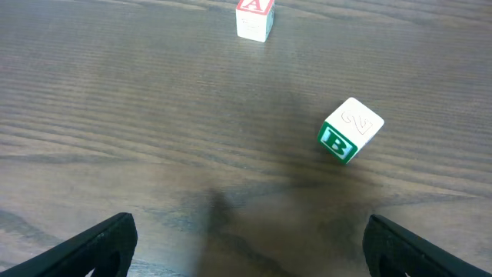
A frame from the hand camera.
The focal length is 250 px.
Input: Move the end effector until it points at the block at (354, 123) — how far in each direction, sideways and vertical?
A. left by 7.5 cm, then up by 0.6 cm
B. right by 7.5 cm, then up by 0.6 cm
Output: B.
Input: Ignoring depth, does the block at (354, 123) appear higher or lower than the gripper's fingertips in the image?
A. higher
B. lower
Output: A.
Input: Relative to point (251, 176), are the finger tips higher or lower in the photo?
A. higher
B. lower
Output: B.
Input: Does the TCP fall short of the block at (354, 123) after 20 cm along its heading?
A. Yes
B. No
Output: B.
